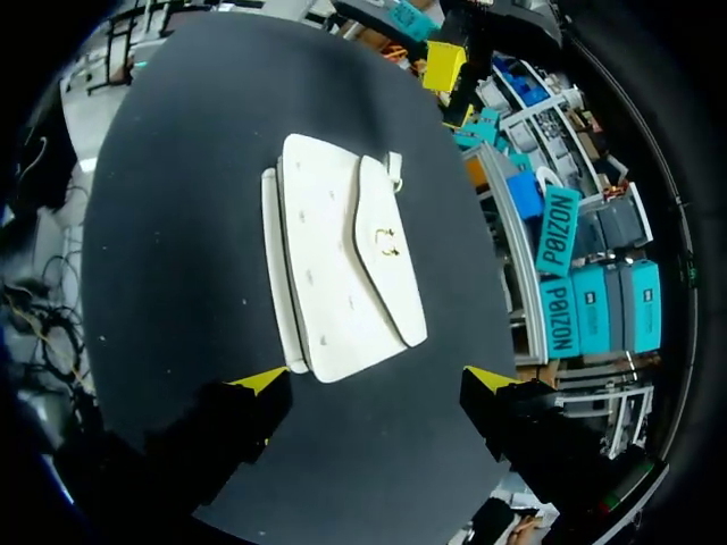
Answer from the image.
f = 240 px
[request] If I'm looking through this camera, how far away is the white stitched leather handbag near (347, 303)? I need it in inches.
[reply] Around 7.0 inches
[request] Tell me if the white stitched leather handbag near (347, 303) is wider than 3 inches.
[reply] Yes
